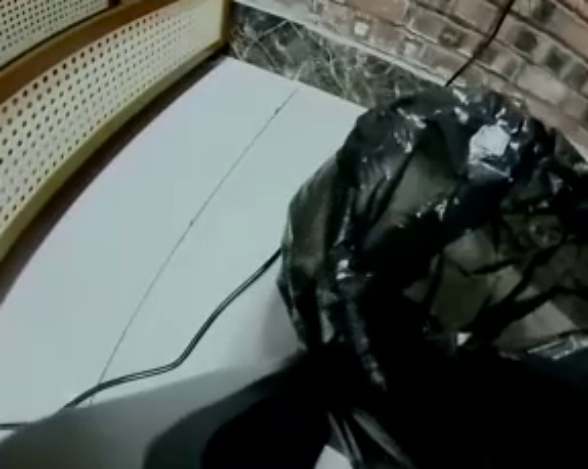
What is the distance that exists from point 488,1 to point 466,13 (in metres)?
0.045

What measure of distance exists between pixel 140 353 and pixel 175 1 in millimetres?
432

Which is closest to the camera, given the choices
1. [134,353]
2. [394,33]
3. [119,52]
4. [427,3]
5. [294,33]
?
[134,353]

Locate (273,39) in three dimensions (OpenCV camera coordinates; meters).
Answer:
(-0.059, -0.378, 0.559)

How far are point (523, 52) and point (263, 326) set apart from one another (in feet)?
1.992

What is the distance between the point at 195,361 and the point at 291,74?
0.545 meters

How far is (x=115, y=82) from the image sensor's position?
0.359 metres

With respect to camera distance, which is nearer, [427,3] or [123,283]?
[123,283]

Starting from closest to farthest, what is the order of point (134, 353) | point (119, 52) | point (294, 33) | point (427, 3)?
point (134, 353), point (119, 52), point (427, 3), point (294, 33)

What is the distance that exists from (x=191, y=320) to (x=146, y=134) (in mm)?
294

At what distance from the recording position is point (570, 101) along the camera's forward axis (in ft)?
1.344

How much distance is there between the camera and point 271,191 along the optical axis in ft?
1.444

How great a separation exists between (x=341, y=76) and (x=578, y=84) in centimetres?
48.0

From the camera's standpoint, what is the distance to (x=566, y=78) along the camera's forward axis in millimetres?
384

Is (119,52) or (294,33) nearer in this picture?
(119,52)

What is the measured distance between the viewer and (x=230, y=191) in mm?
429

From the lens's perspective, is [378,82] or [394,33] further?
[378,82]

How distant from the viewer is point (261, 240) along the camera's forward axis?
1.295 feet

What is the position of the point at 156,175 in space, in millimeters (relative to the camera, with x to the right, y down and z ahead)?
(-188, -77, 426)

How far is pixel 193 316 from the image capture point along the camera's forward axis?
333 mm

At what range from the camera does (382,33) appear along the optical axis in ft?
1.594

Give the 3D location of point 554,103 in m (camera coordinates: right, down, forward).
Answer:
(0.497, -0.260, 0.430)

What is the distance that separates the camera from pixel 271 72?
2.014 feet
